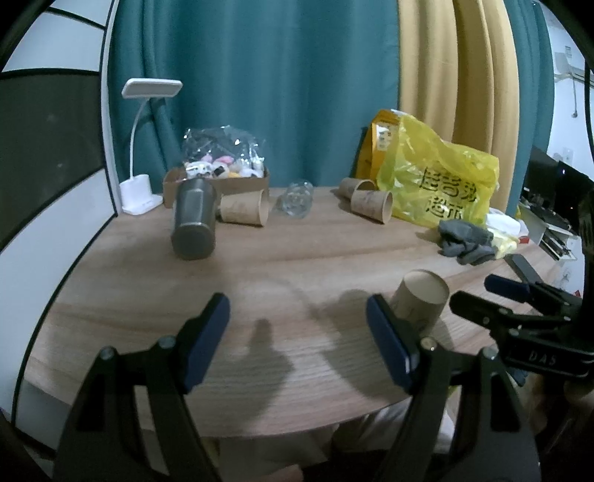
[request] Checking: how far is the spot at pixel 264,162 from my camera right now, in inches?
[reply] 24.1
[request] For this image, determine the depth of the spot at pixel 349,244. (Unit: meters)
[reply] 0.404
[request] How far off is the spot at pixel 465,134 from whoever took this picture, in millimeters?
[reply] 609
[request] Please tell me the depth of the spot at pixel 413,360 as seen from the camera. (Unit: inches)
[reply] 2.6
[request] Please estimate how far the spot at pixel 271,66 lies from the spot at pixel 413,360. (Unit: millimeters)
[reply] 638
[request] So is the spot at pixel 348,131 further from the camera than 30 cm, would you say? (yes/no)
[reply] Yes
